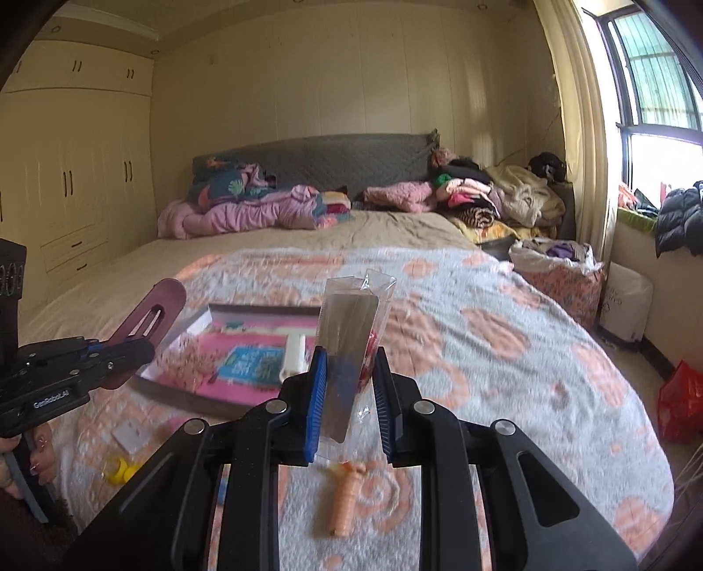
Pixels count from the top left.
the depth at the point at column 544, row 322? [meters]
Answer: Close to 0.399 meters.
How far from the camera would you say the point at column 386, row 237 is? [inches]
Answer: Around 42.1 inches.
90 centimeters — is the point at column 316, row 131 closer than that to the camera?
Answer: no
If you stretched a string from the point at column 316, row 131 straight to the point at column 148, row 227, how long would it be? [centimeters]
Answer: Somewhere around 205.3 centimeters.
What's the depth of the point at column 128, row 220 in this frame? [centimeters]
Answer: The point at column 128, row 220 sits about 197.9 centimeters away.
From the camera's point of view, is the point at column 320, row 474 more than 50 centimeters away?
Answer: no
